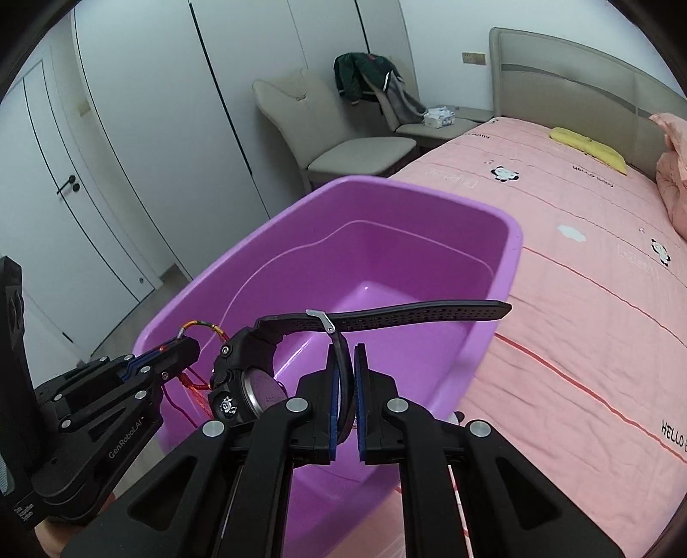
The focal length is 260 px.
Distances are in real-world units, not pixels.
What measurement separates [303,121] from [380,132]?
79.0cm

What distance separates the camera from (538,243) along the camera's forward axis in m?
0.434

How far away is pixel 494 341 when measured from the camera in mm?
326

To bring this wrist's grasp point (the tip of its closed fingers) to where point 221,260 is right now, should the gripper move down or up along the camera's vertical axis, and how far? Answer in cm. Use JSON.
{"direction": "up", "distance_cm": 7.0}

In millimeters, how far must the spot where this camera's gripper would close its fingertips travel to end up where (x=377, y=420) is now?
55

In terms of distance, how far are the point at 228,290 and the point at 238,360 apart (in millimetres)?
196

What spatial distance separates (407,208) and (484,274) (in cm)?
12.3

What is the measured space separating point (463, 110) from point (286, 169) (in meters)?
1.254

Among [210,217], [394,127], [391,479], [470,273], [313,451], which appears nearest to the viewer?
[313,451]

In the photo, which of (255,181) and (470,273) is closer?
(470,273)

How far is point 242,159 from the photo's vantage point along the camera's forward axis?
3.436 feet

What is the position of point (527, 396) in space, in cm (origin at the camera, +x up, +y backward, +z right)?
(-13.3, -26.1, 23.5)

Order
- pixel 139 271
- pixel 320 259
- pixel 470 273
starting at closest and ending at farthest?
pixel 470 273 < pixel 320 259 < pixel 139 271

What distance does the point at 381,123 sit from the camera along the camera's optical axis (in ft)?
4.992

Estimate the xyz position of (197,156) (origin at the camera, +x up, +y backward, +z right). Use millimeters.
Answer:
(589, -896, -639)

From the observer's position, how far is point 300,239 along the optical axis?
0.325m

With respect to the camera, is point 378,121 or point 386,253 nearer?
point 386,253

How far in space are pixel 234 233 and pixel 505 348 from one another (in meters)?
1.245

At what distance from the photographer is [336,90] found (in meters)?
1.172

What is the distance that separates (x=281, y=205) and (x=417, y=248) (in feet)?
3.773

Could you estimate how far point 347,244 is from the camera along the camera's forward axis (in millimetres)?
384

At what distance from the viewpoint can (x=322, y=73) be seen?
3.455 ft

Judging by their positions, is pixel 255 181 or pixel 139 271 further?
pixel 139 271

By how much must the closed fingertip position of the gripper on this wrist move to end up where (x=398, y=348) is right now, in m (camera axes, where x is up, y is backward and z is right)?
(-0.041, -0.225, 0.073)

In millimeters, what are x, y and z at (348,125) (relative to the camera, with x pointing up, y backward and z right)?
(992, -1334, 18)

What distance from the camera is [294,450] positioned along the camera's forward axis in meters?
0.064

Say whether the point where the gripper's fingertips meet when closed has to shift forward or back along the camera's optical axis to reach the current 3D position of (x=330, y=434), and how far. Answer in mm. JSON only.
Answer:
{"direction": "back", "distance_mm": 59}
